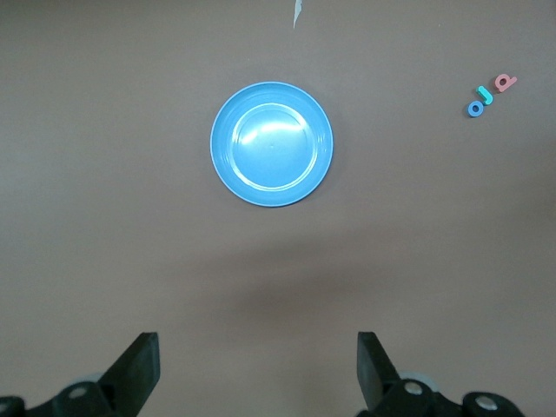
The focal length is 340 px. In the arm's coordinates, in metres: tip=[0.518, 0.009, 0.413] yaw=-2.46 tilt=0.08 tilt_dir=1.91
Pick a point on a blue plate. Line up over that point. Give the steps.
Blue plate: at (271, 136)
Where the gripper would land: (281, 208)
Gap right in the picture ≈ -0.015 m
Gap up in the picture ≈ 0.120 m
Picture right, in the arm's axes = (cos(yaw), sin(yaw)) = (cos(-2.46), sin(-2.46)) = (-0.777, -0.630)
Picture up, in the arm's axes = (-sin(yaw), cos(yaw)) = (0.630, -0.777)
Move = gap right × picture right + gap up × picture up = -0.015 × (-0.777, -0.630) + 0.120 × (0.630, -0.777) = (0.087, -0.084) m
Target = tip + move = (0.518, 0.009) + (0.087, -0.084) = (0.605, -0.075) m
Distance to move = √(0.087² + (-0.084)²) = 0.121 m
Lined up already (within 0.02 m)? 0.121 ≥ 0.02, so no
